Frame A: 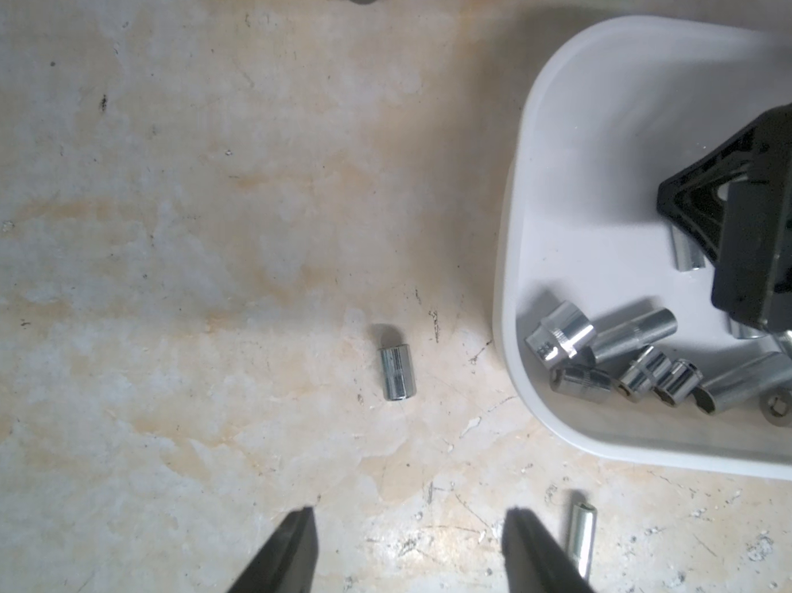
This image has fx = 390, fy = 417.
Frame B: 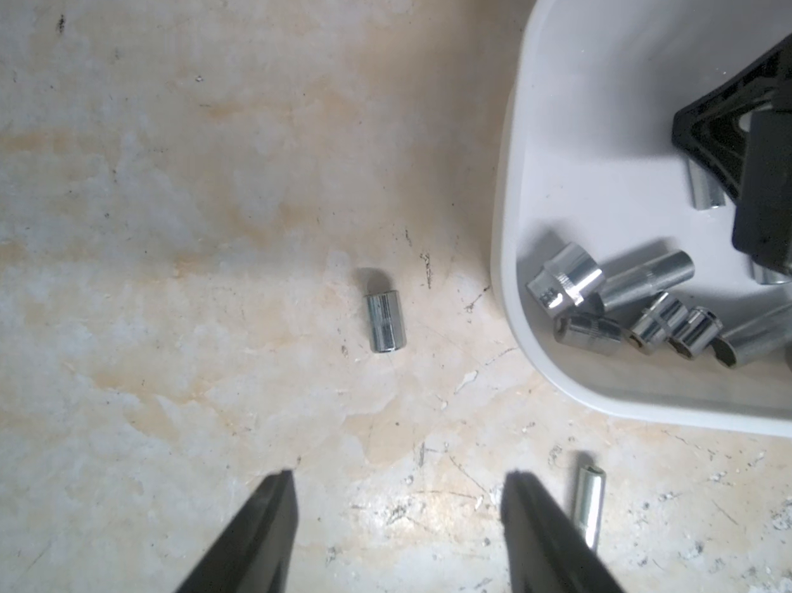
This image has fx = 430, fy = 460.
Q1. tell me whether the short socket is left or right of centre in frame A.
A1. right

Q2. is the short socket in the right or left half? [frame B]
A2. right

